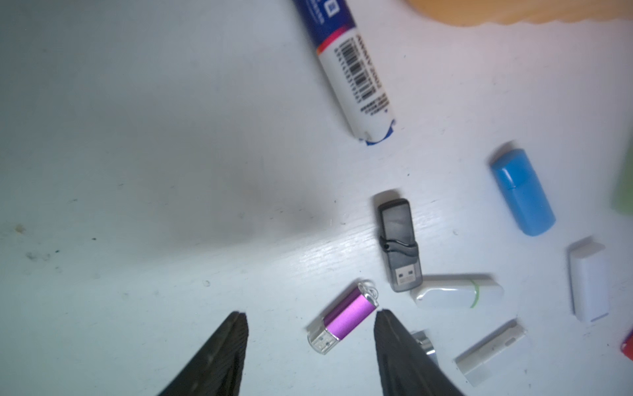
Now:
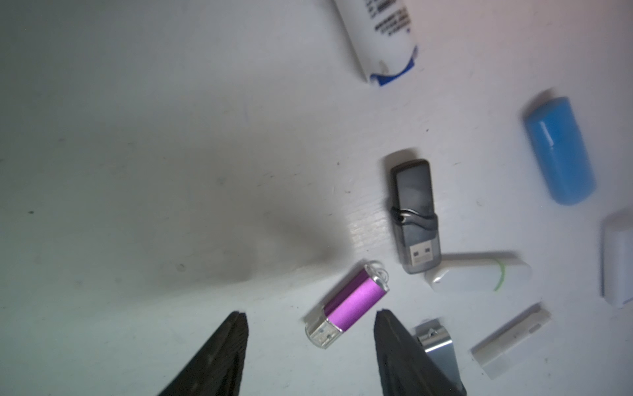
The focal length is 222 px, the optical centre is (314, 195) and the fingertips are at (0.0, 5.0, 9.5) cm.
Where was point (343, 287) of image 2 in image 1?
[340, 302]
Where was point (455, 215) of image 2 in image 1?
[435, 242]
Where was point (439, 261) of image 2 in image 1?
[421, 281]
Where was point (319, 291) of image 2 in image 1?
[319, 305]
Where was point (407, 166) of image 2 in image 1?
[391, 205]
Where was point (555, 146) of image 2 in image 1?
[516, 187]
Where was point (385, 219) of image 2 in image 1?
[375, 246]
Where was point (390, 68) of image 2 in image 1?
[373, 137]
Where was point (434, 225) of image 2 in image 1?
[415, 252]
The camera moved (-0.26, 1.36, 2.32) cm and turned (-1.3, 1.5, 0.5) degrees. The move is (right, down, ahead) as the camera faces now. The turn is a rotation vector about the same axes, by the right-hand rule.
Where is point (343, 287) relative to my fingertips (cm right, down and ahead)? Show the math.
Match in image 1: (340, 302)
Lens distortion: small
Without the rotation = (340, 302) rotated by (1.3, -1.5, -0.5) degrees = (335, 295)
Parallax in x = 335 - 343 = -8 px, too small to triangulate
Depth by eye ≈ 12.0 cm
Right of the camera ≈ 1.6 cm
Down from the camera ≈ 4.7 cm
From the fingertips = (right, down, depth) - fingertips = (1.6, 4.7, 12.0) - (0.0, 5.0, 9.5) = (1.6, -0.3, 2.5) cm
Would the fingertips close on that exact spot? no
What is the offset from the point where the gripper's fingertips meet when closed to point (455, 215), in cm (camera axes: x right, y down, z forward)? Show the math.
Match in image 1: (435, 242)
Lens distortion: small
Without the rotation = (435, 242) rotated by (1.3, -1.5, -0.5) degrees = (427, 235)
Parallax in x = 427 - 455 = -28 px
Pixels from centre = 427 - 314 = 113 px
Depth = (focal length × move right - pixels from centre × move ahead) / parallax = (222 × (-0.26) - 113 × 2.32) / (-28) = (-57.72 - 262.16) / (-28) = -319.88 / (-28) = 11.4 cm
Right of the camera = (x - centre x) × depth / focal length = (455 - 314) × 11.4 / 222 = 7.2 cm
Down from the camera = (y - centre y) × depth / focal length = (215 - 195) × 11.4 / 222 = 1.0 cm
From the fingertips = (right, down, depth) - fingertips = (7.2, 1.0, 11.4) - (0.0, 5.0, 9.5) = (7.2, -4.0, 1.9) cm
Would the fingertips close on that exact spot? no
